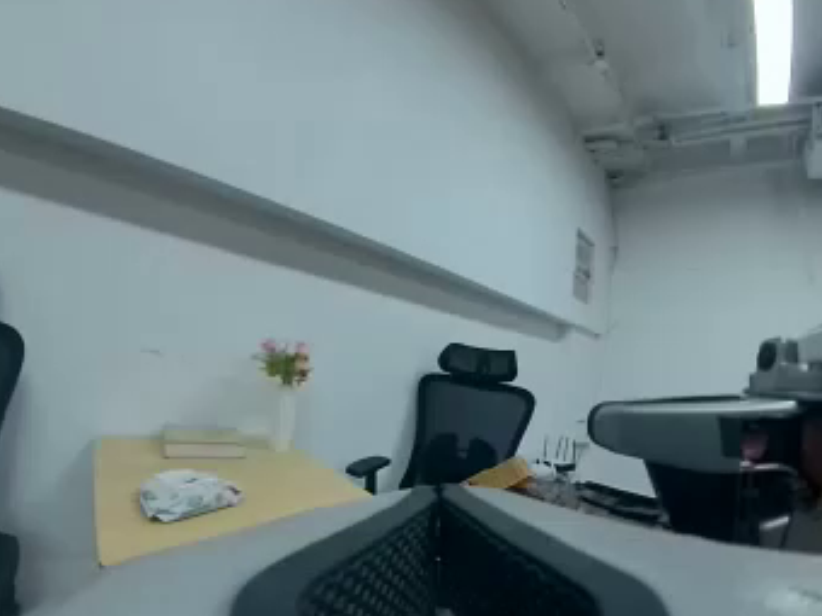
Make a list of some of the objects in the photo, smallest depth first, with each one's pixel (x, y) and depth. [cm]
1. book: [177, 443], 80.0 cm
2. flower vase: [286, 402], 104.0 cm
3. black office chair: [470, 416], 155.3 cm

